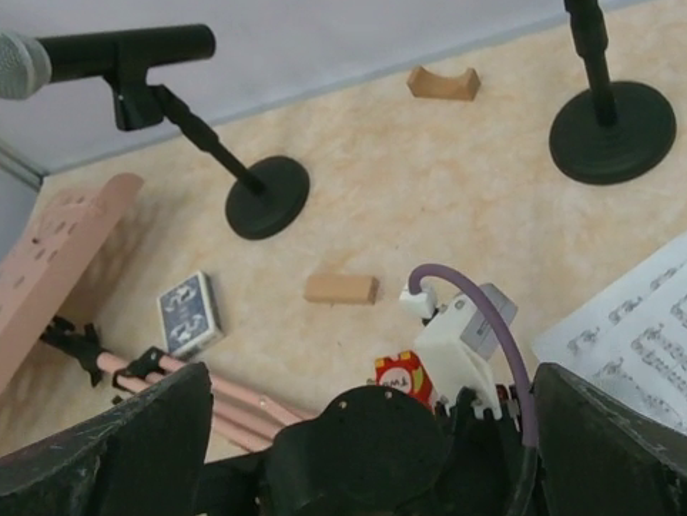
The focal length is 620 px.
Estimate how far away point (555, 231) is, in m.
0.548
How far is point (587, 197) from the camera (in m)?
0.550
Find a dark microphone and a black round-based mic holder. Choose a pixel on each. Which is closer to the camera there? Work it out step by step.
Dark microphone: pixel (17, 62), depth ≈ 44.8 cm
Black round-based mic holder: pixel (605, 156), depth ≈ 54.4 cm
Compare the depths: 44.8 < 54.4
Closer to the camera: dark microphone
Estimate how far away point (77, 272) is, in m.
0.680
